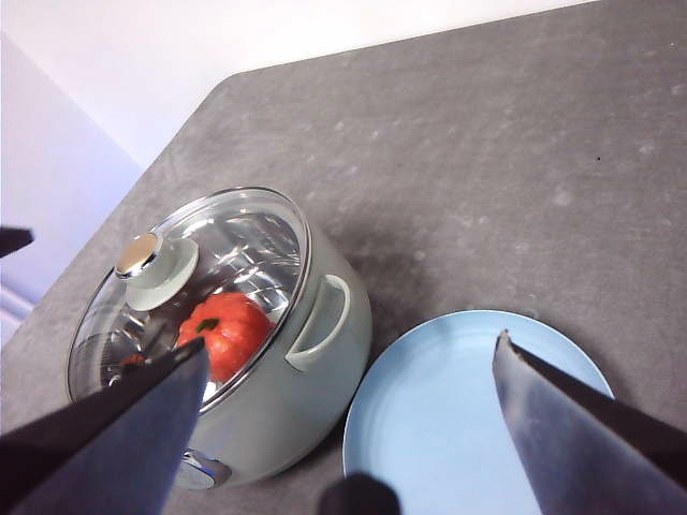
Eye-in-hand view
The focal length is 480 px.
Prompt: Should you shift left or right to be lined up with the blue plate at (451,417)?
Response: Right

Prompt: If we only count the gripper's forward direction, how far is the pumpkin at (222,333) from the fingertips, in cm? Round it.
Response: 24 cm

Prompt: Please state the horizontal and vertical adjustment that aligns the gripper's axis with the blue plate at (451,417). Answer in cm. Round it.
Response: Right 8 cm, down 19 cm

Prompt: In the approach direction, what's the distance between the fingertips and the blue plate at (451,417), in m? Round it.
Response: 0.20 m

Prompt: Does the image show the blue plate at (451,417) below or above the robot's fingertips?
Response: Below

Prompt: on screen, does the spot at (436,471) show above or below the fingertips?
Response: Below

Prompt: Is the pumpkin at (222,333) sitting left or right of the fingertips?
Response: Left

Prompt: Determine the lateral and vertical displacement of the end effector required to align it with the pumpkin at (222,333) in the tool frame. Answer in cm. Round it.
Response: Left 11 cm, down 14 cm

